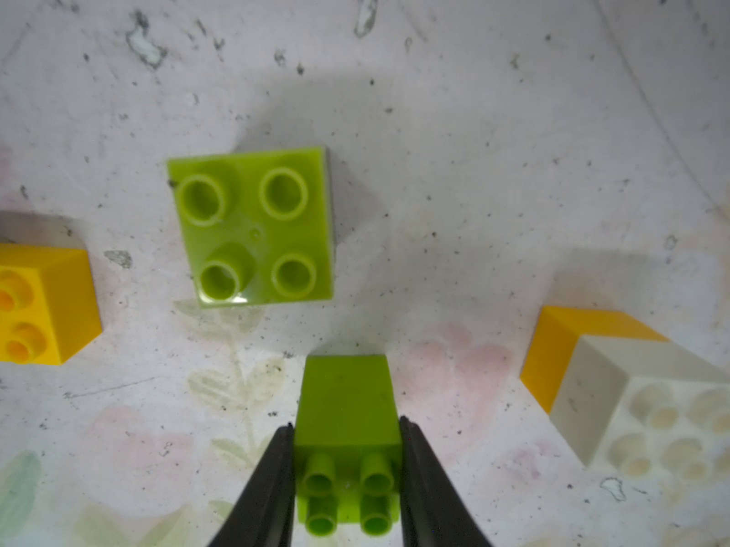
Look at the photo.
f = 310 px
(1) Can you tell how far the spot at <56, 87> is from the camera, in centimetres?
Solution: 8.3
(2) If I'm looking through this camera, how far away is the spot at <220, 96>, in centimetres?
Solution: 8.8
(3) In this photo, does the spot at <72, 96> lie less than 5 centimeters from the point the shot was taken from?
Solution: nope
